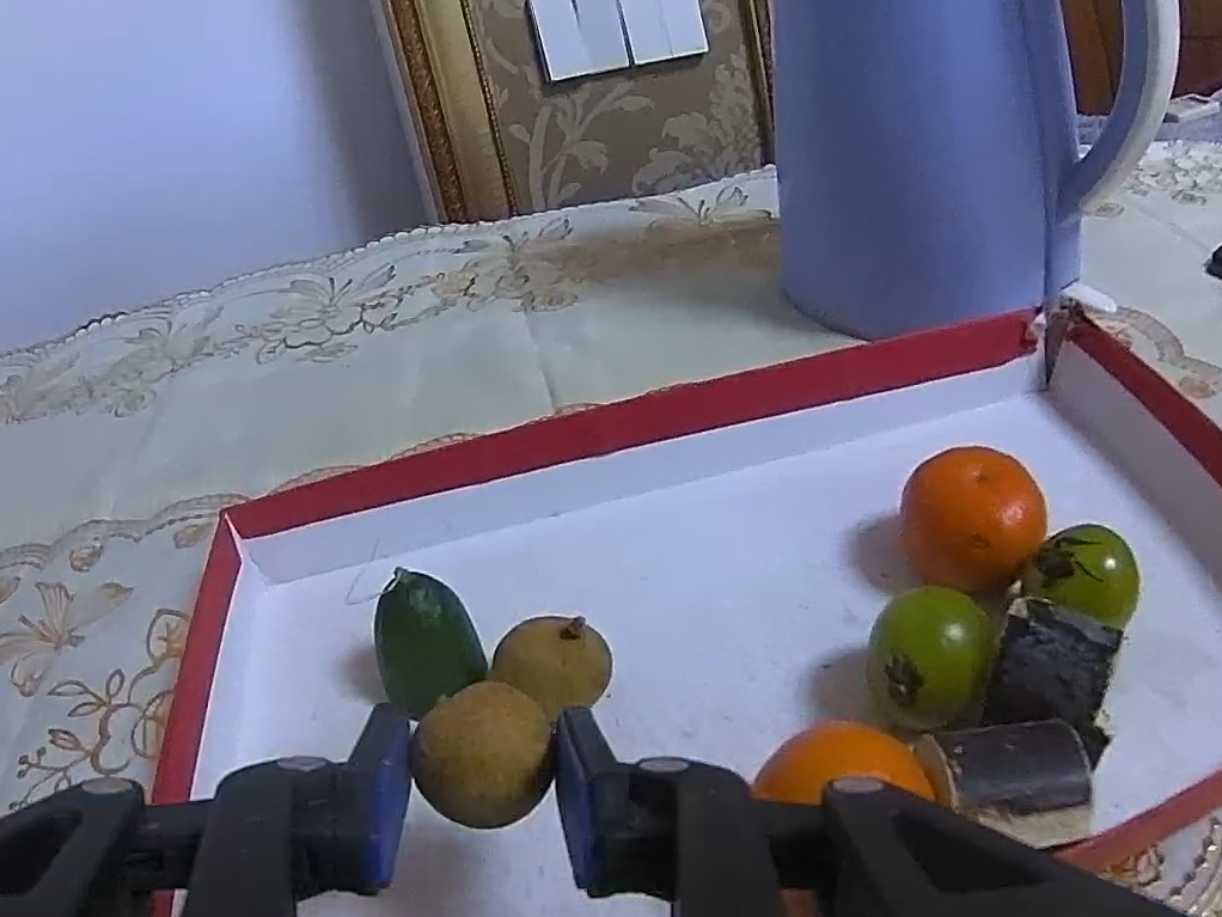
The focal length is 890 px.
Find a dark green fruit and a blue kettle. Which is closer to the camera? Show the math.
Dark green fruit: at (427, 645), depth ~ 23.2 cm
Blue kettle: at (939, 190), depth ~ 30.9 cm
Compare the depths: 23.2 < 30.9
Closer to the camera: dark green fruit
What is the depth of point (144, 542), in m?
0.357
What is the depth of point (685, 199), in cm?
56.1
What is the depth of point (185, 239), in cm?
87.1
